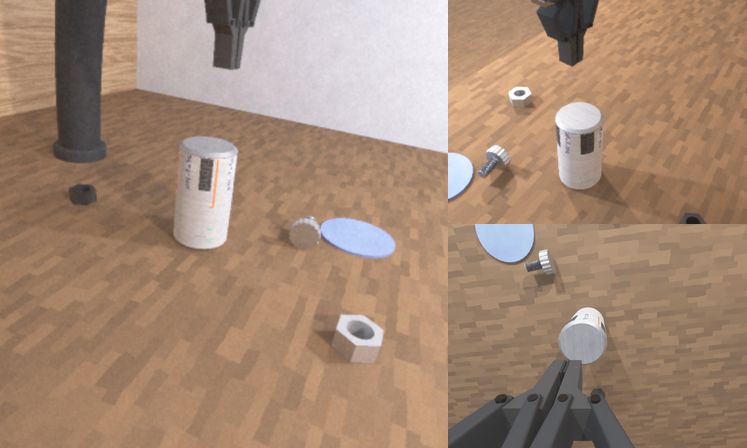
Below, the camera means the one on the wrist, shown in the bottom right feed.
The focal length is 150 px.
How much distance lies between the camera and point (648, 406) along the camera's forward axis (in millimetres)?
379

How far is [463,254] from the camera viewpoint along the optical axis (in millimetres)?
269

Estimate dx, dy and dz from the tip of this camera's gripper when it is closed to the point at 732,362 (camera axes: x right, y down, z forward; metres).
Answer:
(0.333, 0.034, 0.225)

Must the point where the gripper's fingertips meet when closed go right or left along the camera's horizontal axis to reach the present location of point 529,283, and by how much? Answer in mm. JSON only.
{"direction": "left", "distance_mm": 111}

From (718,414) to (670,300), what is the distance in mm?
341

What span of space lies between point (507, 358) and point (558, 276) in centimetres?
22.1

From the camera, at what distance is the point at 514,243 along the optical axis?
0.260m

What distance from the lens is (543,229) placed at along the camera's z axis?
0.256m

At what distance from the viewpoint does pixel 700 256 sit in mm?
268

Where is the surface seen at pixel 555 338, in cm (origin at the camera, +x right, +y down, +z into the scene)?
(-9.2, 0.5, 32.0)

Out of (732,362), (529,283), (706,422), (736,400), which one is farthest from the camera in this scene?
(706,422)

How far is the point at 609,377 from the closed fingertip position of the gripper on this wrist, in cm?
25.6

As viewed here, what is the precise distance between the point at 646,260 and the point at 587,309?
0.472 feet

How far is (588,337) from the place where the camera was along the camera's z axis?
19.0 centimetres

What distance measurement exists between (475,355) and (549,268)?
0.883 feet

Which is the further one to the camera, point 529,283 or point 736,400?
point 736,400

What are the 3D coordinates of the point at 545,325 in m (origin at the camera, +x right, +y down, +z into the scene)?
(-0.111, -0.023, 0.311)

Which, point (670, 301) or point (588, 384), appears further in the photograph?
point (588, 384)

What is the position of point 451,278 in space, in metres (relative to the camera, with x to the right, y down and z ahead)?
(-0.281, -0.111, 0.283)

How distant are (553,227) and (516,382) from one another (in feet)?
1.130

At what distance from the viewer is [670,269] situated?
275 millimetres

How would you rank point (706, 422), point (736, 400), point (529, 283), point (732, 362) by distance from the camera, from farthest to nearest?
point (706, 422) → point (736, 400) → point (732, 362) → point (529, 283)

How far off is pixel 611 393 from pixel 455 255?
42.8 centimetres

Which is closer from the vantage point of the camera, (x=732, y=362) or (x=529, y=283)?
(x=529, y=283)

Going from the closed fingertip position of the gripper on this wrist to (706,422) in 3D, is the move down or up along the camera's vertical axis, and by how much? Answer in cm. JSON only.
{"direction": "down", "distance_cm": 20.6}

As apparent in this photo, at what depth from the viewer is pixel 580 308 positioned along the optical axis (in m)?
0.299

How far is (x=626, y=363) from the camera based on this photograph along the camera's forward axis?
1.112ft
